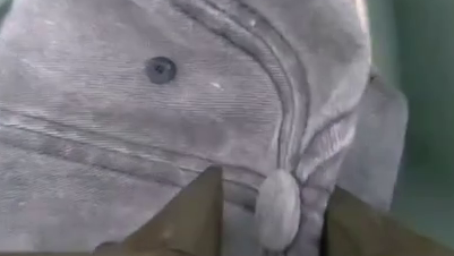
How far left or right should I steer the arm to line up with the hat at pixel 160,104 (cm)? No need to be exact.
left 3
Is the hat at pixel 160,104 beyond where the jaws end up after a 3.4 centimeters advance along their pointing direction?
No
